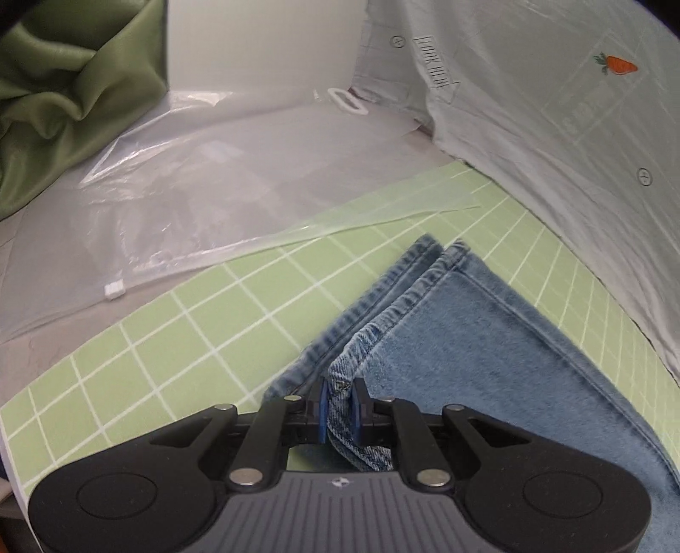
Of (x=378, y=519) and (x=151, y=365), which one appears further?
(x=151, y=365)

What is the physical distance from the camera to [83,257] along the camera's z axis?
8.27 inches

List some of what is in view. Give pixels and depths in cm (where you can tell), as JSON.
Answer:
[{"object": "carrot emblem", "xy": [621, 65]}, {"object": "green grid mat", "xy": [179, 340], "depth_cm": 20.5}]

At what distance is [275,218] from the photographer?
28.5cm

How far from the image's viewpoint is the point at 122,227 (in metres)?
0.236

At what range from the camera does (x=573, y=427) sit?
20.3 centimetres

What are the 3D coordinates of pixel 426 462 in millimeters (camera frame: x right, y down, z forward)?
(20, 35, 64)

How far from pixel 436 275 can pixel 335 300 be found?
0.083m

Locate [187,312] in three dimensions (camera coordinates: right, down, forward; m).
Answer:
(-0.113, 0.004, 0.215)

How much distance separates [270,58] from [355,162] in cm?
25.6

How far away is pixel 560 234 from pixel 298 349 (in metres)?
0.468

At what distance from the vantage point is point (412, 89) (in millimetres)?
495

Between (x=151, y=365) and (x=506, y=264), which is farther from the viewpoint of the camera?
(x=506, y=264)

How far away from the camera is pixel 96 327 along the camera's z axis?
19.3cm

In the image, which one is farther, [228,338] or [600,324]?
[600,324]

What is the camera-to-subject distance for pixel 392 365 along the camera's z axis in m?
0.197

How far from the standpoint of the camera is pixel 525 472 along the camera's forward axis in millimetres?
54

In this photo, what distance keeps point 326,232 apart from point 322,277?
0.180 feet
